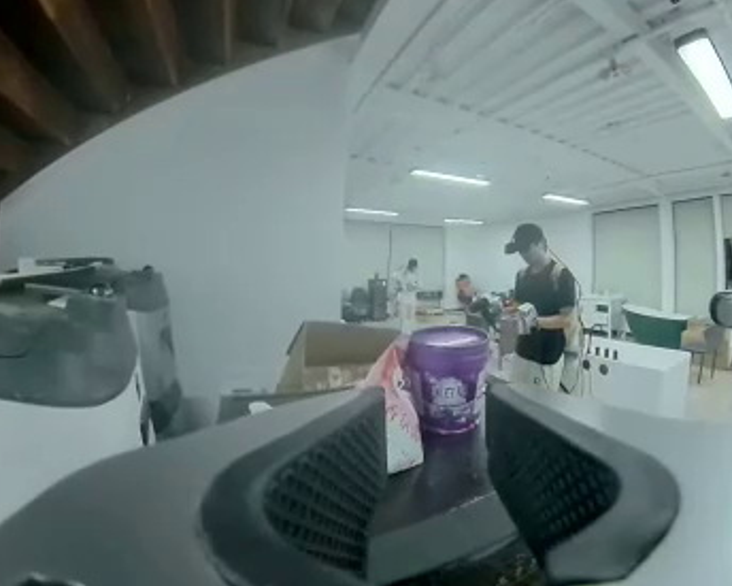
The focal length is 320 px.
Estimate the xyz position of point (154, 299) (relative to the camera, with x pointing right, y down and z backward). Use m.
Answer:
(-0.730, 0.041, -1.059)

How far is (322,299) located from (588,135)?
3.017m

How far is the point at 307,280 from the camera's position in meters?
1.659

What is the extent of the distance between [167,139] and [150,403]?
107.8 centimetres

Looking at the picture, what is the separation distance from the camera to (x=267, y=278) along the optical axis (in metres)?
1.567

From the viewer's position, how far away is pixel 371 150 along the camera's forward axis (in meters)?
3.467

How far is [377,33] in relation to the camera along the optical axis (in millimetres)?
1294

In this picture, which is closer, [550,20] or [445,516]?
[445,516]

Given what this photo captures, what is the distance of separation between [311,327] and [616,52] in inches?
79.93

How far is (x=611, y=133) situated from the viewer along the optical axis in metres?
2.332

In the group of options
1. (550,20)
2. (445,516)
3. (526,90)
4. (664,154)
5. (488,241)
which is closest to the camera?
(445,516)

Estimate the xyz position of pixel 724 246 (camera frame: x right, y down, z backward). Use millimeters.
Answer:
(4904, -425, -2760)

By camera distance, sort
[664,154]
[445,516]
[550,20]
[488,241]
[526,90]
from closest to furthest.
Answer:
[445,516]
[550,20]
[526,90]
[664,154]
[488,241]

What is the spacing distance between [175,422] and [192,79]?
1.408 m

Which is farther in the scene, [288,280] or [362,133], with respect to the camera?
[362,133]

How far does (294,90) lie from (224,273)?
968mm

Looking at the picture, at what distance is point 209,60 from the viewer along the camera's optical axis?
121.6 cm

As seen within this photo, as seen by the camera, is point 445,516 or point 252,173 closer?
point 445,516

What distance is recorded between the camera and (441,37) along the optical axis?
1.544 m

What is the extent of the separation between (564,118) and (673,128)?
3.836 ft

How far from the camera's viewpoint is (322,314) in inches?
67.95

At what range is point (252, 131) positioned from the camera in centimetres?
141.3

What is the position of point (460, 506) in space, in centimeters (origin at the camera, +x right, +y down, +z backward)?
(10.8, 27.6, -37.2)
